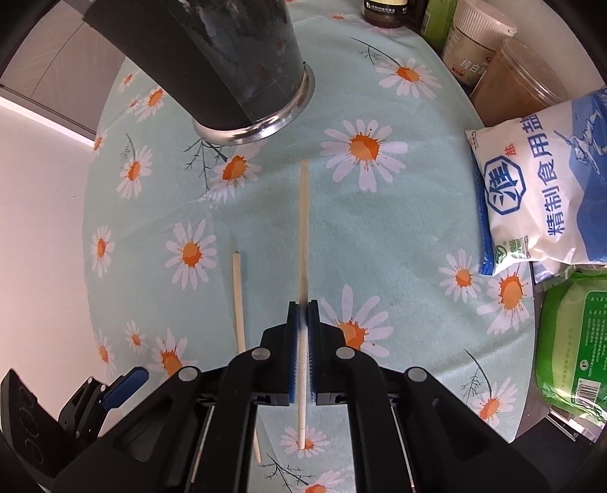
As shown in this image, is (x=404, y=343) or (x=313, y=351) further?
(x=404, y=343)

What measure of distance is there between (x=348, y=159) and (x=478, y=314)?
0.492 feet

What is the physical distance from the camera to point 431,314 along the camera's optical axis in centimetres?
13.7

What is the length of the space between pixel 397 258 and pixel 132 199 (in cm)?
25.2

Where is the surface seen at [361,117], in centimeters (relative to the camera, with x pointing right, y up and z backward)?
(4.7, 10.5, -15.6)

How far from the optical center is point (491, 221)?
12.3 centimetres

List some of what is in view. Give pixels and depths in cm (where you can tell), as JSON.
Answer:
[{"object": "salt bag", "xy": [539, 190]}, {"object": "dark cup", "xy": [228, 72], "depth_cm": 10.2}, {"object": "daisy-print bench", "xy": [398, 235], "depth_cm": 14.5}]

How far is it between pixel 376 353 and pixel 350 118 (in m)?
0.17

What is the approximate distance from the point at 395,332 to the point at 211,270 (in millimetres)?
141

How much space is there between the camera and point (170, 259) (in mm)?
177

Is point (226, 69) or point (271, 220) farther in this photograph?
point (271, 220)

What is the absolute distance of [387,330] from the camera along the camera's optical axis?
14.3 cm

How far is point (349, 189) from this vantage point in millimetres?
153

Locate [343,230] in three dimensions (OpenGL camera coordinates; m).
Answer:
(0.028, 0.014, -0.153)

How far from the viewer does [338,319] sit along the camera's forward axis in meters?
0.15

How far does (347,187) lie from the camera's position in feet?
0.51

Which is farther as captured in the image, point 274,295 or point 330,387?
point 274,295

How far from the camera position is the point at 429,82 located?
0.14m
